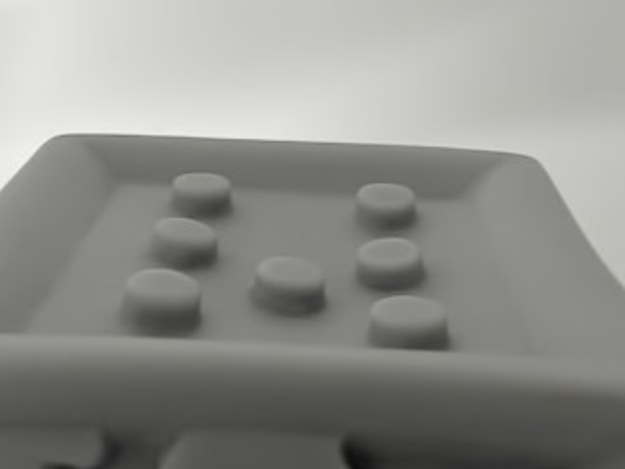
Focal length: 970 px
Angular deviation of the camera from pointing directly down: 20°
